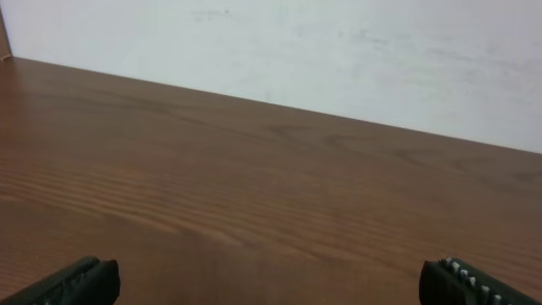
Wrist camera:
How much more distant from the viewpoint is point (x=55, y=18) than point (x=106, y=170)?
201 mm.

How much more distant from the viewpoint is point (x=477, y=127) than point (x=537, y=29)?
86 mm.

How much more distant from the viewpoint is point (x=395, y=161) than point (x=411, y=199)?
76 mm.

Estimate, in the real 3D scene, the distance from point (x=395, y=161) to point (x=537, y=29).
300 mm.

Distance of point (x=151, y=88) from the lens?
599 mm.

